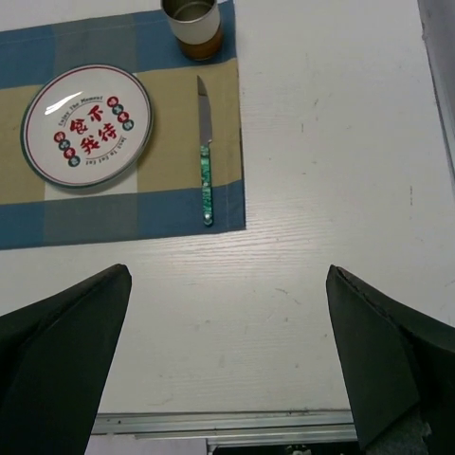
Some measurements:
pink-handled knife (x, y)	not found
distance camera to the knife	52 cm
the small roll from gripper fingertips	not in the image
